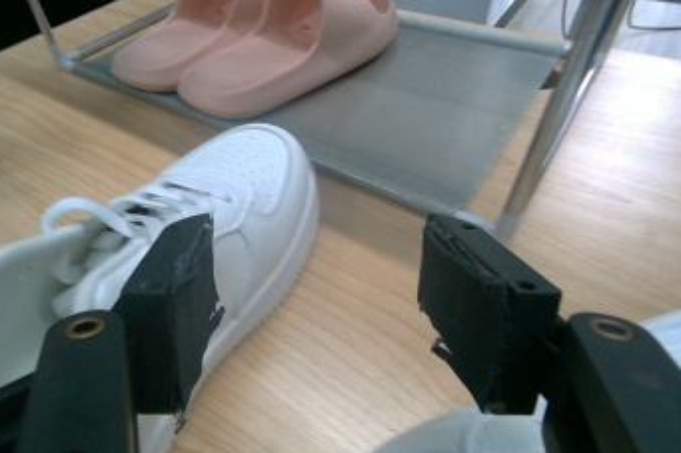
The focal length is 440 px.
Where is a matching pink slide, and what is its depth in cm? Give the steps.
Pixel: (256, 40)
Opposite edges: (120, 50), (382, 50)
Span in the image = 382 − 120 = 262 px
True span ≈ 25.4 cm
Distance from the camera = focal length × true span / span in the image = 440 × 25.4 / 262 = 42.7 cm
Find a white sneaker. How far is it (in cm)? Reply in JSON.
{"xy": [50, 276], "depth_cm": 17.5}
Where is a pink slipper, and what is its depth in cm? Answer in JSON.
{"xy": [330, 20], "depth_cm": 37.4}
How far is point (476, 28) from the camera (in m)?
0.447
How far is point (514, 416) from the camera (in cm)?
8.4
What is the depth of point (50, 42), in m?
0.469
